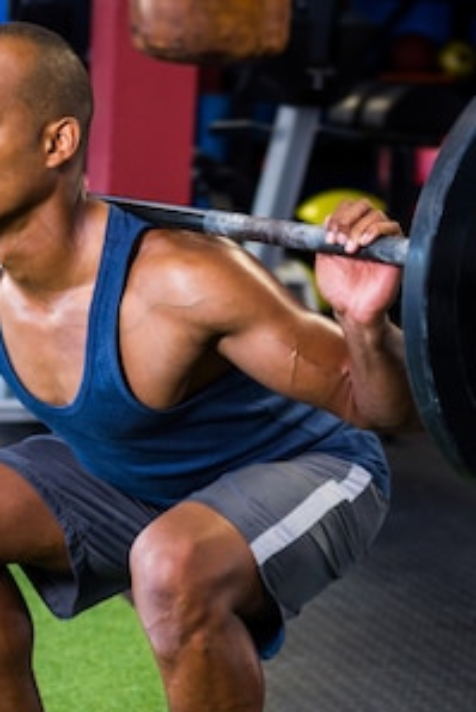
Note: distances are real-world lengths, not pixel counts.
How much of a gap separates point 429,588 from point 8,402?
1.80 metres

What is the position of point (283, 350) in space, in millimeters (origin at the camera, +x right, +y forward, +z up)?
(49, 1956, 6)

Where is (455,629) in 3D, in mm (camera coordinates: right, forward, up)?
(432, 3538, -542)

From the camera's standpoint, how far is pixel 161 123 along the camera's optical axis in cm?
545

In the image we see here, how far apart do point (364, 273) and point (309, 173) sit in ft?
24.0

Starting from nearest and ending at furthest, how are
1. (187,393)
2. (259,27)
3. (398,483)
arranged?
(187,393), (259,27), (398,483)

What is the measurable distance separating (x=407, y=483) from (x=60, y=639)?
5.84 feet

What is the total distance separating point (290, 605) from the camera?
2.11 metres

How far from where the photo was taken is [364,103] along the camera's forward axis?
634cm

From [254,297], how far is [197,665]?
420 mm

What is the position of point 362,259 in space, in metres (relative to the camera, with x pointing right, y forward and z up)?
(0.12, 1.75, 0.09)

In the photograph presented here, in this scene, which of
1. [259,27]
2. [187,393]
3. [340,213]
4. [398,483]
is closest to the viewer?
[340,213]

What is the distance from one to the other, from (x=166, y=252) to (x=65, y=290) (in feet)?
0.51

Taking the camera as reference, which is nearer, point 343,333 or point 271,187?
point 343,333

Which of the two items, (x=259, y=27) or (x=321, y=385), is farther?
(x=259, y=27)

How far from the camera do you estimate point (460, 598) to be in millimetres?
3768

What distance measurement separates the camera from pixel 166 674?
203 cm

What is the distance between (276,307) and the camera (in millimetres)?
1983

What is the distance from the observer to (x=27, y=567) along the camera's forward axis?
7.61ft

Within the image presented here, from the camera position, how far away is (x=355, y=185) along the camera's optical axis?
30.2ft

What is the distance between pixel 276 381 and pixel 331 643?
61.2 inches

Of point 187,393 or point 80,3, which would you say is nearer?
point 187,393

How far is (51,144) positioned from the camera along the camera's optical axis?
2109mm
